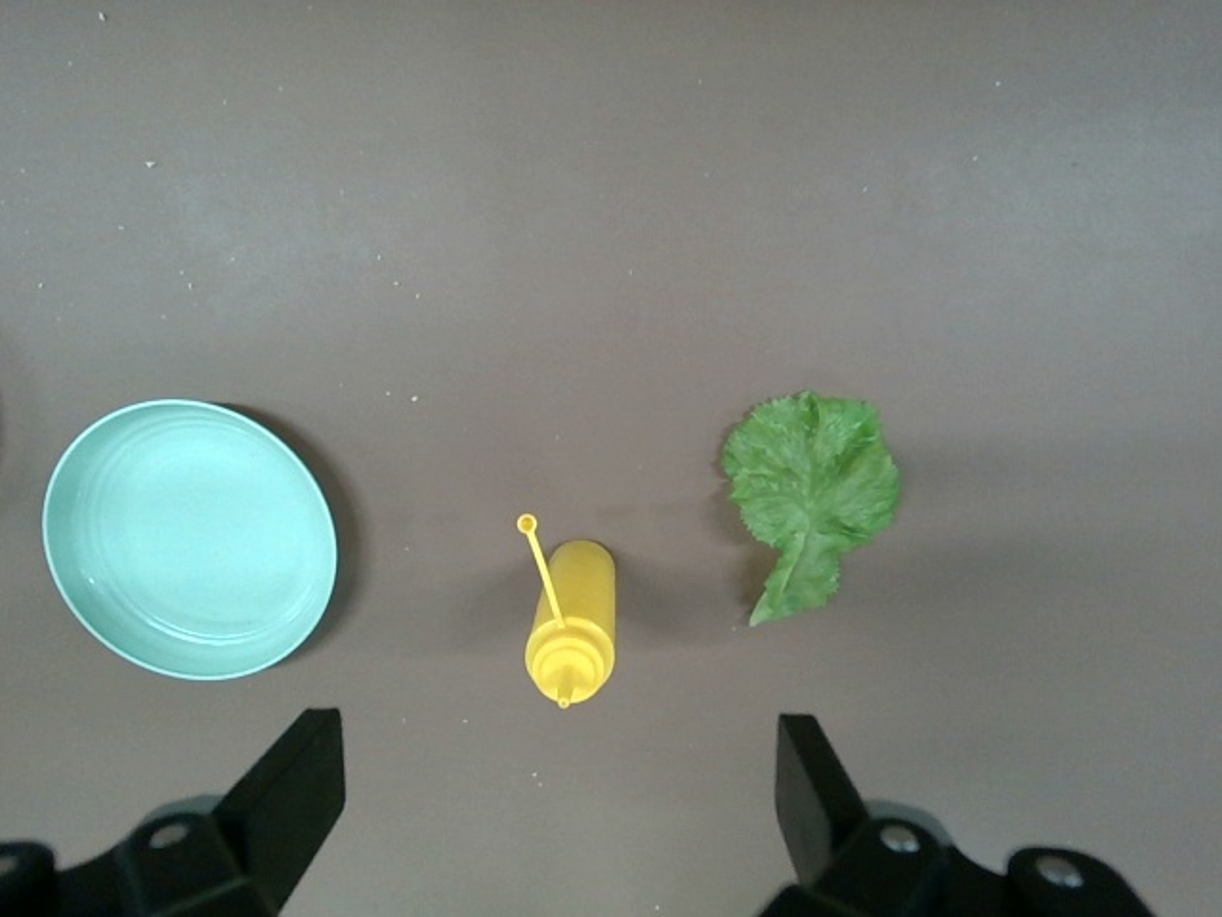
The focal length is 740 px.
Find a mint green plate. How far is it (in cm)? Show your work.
Position in the image: (188, 530)
Endpoints: (54, 472), (324, 607)
Span in the image = sqrt((324 - 54)**2 + (607 - 472)**2) = 302 px
True span ~ 19.8 cm
Depth = focal length * true span / span in the image = 740 * 19.8 / 302 = 48.5 cm
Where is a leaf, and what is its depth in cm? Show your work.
Position in the image: (808, 463)
Endpoints: (796, 393), (832, 592)
Span in the image = sqrt((832 - 796)**2 + (592 - 393)**2) = 202 px
True span ~ 14.3 cm
Depth = focal length * true span / span in the image = 740 * 14.3 / 202 = 52.4 cm
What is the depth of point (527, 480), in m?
0.51
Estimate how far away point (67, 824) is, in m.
0.57
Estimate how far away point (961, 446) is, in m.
0.51
